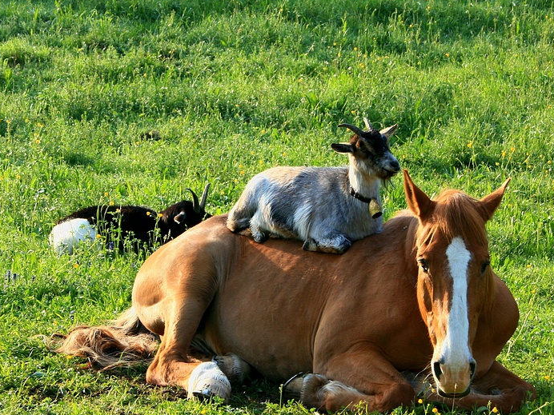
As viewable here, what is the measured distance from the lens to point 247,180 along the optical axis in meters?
19.5

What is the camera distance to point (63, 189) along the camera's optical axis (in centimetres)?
1917

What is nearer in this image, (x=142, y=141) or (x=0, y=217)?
(x=0, y=217)

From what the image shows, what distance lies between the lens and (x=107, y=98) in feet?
78.8

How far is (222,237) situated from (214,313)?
0.73 meters

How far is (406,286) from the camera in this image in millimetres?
10682

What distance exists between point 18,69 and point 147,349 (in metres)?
14.5

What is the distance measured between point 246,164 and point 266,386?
30.1ft

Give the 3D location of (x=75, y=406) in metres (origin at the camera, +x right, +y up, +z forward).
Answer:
(-1.31, -1.30, 10.21)

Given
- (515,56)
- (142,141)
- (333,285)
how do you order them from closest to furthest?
(333,285) → (142,141) → (515,56)

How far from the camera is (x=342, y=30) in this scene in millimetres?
28262

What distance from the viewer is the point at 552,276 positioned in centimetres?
1549

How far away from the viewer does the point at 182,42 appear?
27550 millimetres

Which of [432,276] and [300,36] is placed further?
[300,36]

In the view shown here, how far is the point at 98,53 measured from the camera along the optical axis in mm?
26896

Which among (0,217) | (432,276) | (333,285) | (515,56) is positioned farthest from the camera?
(515,56)

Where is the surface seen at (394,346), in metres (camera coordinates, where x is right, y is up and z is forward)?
(0.79, -0.94, 10.60)

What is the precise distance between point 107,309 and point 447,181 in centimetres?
743

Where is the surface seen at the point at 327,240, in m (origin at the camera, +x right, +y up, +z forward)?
(0.38, -0.24, 11.67)

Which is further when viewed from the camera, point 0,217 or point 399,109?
point 399,109

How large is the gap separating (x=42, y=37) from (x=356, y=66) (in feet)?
19.4

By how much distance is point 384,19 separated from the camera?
2905 centimetres

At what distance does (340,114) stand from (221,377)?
12.8 m
